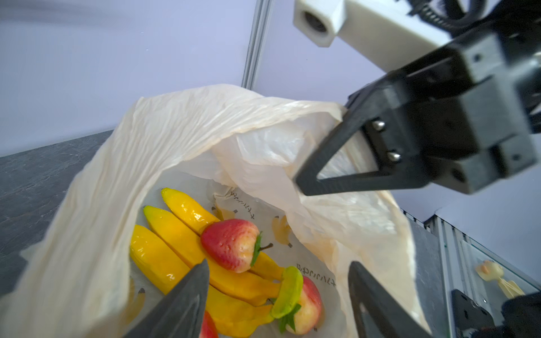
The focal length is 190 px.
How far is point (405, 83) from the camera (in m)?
0.106
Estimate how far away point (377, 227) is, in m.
0.129
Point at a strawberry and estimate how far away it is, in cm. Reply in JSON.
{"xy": [230, 244], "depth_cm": 22.5}
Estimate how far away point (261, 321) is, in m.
0.192
